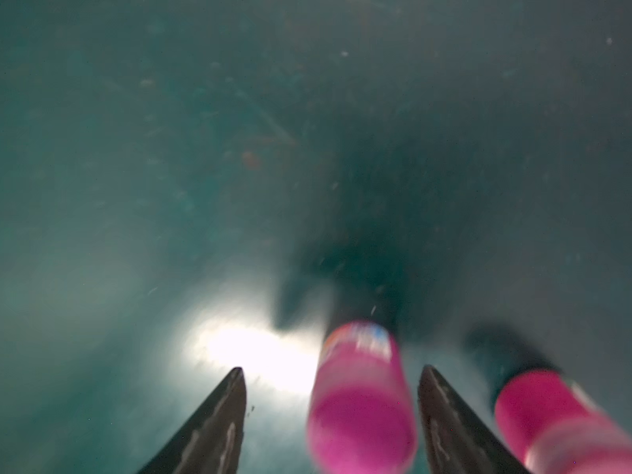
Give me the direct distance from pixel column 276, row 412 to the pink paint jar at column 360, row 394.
Roughly 6.4 cm
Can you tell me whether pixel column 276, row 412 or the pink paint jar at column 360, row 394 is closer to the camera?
The pink paint jar at column 360, row 394
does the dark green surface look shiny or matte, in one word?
shiny
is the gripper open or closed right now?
it's open
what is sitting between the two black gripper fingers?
a pink object
